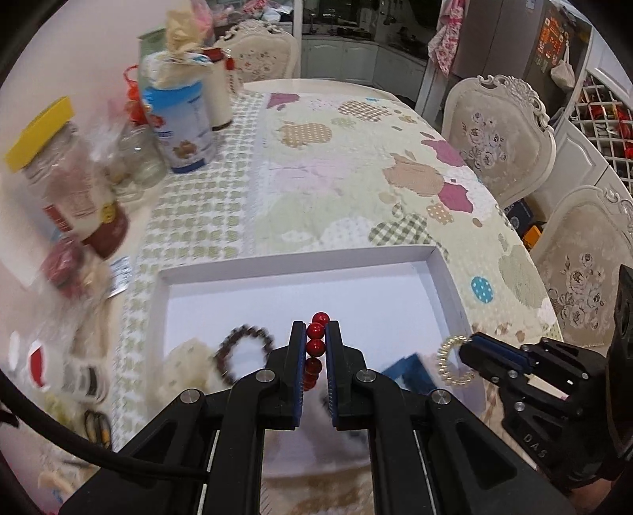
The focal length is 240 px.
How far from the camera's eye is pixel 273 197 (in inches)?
13.42

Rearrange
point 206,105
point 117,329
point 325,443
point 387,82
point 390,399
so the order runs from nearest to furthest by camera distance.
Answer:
point 390,399, point 325,443, point 117,329, point 206,105, point 387,82

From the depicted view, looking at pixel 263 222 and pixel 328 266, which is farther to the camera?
pixel 263 222

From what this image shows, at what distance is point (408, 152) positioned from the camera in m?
0.43

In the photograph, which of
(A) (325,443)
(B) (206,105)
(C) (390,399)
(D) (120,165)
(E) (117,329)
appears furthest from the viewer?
(B) (206,105)

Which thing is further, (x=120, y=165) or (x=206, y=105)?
(x=206, y=105)

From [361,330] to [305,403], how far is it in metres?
0.10

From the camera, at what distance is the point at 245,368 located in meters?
0.22

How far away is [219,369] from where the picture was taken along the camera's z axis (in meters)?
0.19

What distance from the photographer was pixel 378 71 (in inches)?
88.42

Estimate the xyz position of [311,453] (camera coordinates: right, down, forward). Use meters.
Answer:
(-0.004, 0.176, 0.180)

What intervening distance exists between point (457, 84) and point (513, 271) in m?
0.77

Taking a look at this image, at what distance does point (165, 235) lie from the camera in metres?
0.30

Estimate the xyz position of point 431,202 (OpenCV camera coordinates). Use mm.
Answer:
(186, -103, 357)

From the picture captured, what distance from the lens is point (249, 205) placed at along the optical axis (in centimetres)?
33.0

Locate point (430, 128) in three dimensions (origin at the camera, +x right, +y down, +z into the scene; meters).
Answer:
(0.296, -0.358, 0.509)

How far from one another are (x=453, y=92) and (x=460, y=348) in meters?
0.94

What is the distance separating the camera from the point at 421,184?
1.238 ft

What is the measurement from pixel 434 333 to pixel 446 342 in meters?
0.10

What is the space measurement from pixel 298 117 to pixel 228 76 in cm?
18.8

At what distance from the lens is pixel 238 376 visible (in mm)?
215

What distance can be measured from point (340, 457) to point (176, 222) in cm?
36.3

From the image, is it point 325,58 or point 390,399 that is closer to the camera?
point 390,399
